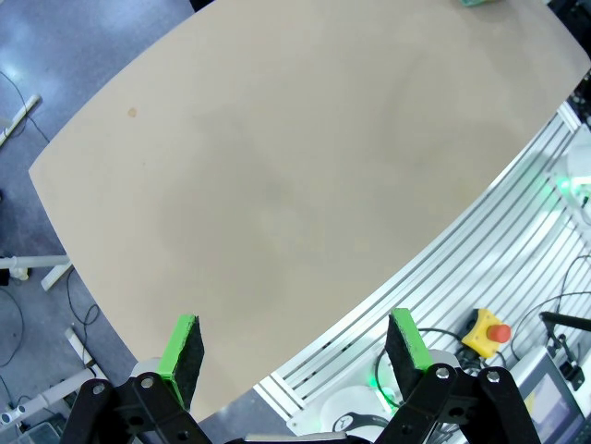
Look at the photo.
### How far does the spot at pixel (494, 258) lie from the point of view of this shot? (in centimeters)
approx. 63.6 cm

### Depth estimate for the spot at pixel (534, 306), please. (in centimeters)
approx. 62.6 cm

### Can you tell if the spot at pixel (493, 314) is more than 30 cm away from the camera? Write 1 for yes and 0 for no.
1

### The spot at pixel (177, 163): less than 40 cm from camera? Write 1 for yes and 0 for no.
0

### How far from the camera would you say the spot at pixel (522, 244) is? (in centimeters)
approx. 63.5 cm

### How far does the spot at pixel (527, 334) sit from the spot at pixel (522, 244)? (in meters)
approx. 0.214 m

